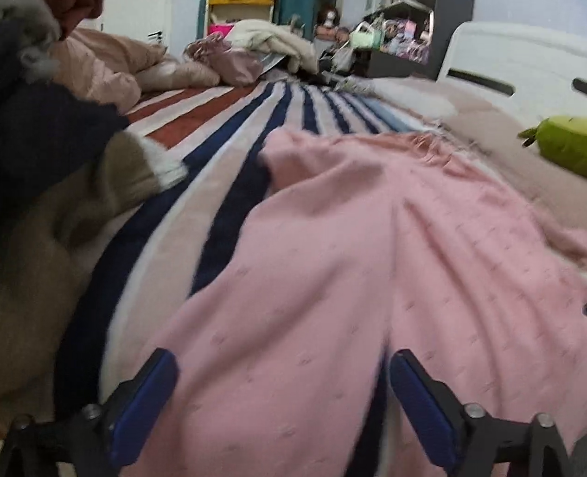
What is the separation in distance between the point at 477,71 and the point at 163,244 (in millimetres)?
1506

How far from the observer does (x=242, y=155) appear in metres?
0.34

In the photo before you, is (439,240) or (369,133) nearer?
(439,240)

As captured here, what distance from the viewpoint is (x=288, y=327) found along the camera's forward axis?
119 mm

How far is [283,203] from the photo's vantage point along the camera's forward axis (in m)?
0.19

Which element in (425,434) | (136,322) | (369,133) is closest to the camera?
(425,434)

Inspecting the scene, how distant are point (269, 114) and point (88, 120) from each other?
0.48 metres

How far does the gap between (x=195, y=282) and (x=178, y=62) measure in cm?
104.6

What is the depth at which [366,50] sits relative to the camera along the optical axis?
53.26 inches

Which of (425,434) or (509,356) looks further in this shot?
(509,356)

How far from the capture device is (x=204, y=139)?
15.09 inches

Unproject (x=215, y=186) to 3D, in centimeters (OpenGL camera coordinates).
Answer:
(-7.2, 5.0, -25.6)

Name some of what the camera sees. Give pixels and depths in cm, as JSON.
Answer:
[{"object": "striped blanket", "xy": [238, 112], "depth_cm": 57.4}]

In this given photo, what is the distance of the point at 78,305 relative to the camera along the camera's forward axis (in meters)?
0.12

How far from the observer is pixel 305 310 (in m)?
0.12

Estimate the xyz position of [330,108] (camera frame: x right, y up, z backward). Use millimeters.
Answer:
(106, 375, -751)

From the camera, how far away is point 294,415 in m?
0.10

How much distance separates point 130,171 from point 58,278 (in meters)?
0.13
